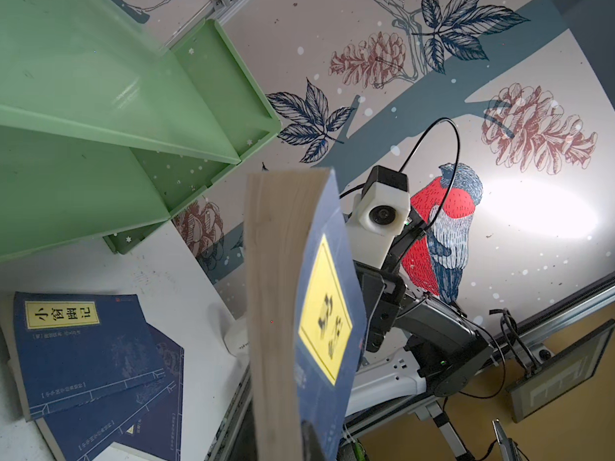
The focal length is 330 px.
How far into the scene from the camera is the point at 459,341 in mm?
523

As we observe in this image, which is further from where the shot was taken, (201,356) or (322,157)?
(322,157)

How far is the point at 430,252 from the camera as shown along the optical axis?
0.837m

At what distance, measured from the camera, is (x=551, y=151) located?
2.575 ft

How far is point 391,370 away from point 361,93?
56.5 centimetres

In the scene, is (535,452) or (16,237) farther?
(535,452)

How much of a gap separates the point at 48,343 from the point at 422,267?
755mm

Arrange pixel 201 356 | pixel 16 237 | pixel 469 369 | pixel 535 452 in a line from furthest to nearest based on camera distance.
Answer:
pixel 535 452 → pixel 201 356 → pixel 469 369 → pixel 16 237

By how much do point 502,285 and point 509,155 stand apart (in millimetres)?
283

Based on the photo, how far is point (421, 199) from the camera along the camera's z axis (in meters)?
0.818

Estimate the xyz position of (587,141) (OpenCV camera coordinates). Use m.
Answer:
(0.585, -0.173, 0.777)

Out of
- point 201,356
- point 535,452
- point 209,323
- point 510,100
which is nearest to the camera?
point 201,356

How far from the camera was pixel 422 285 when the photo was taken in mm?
854

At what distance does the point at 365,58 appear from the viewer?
79.6 cm

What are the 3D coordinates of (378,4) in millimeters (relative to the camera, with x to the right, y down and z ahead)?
(152, -471, 784)

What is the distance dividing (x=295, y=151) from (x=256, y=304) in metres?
0.779

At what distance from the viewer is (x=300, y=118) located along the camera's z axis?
0.824 m

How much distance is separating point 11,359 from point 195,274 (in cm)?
46.8

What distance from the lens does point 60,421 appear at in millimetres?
321

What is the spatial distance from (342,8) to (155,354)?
780mm

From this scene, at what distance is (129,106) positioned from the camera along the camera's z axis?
0.249m

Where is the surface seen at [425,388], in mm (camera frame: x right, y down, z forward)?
(191, 243, 565)

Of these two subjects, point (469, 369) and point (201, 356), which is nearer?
point (469, 369)
